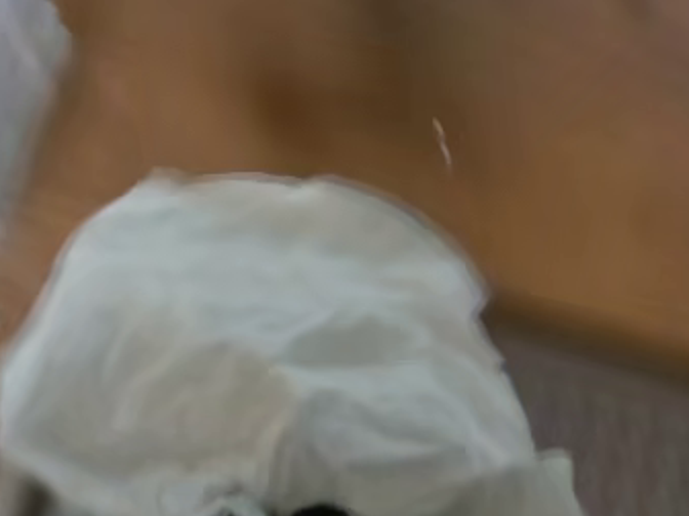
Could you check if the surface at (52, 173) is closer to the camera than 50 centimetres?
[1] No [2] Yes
[2]

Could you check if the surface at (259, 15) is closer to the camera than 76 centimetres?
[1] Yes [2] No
[1]

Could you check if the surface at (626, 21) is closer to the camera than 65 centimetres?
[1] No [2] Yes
[2]

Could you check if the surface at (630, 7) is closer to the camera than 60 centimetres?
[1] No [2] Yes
[2]

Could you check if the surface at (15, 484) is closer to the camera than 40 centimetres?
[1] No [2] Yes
[2]

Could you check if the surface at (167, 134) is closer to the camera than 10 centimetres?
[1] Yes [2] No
[2]

